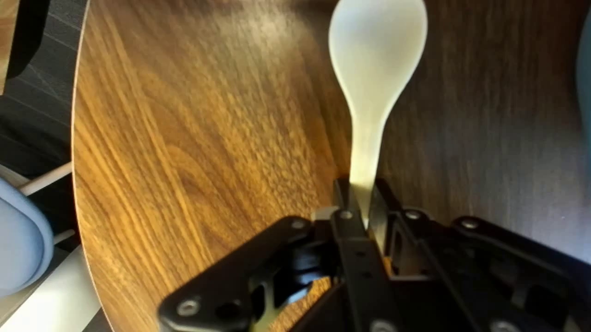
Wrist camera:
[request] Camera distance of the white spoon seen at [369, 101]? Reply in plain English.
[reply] Roughly 14.3 centimeters from the viewpoint.
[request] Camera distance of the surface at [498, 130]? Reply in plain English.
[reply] Roughly 15.5 centimeters from the viewpoint.
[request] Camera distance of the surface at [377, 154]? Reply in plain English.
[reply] Roughly 15.3 centimeters from the viewpoint.
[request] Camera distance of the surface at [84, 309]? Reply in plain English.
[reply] Roughly 156.5 centimeters from the viewpoint.
